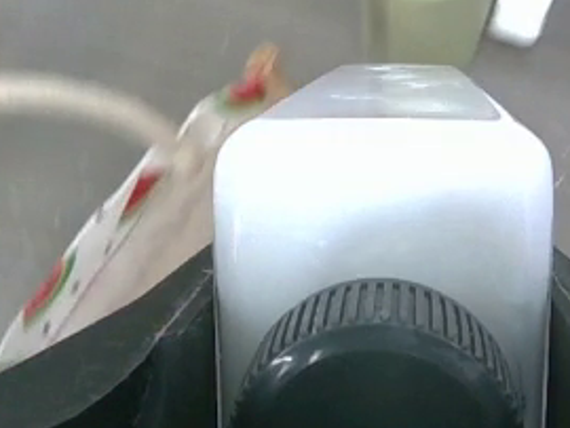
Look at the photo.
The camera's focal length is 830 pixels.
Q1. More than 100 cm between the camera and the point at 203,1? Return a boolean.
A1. false

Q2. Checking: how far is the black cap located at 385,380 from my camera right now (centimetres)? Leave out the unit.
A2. 9.4

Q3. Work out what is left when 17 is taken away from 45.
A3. 28

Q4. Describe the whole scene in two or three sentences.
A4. A white container with a dark ribbed cap fills the foreground, between the dark fingers of a gripper. Beside it is a light fabric item with a watermelon print and a pale cord or strap. Behind them, a pale green object and a white object sit on a grey surface.

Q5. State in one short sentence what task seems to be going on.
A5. The gripper seems to be moving a white container near a fabric bag, perhaps to pack it.

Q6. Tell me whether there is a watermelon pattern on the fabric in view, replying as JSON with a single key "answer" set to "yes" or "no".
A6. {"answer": "yes"}

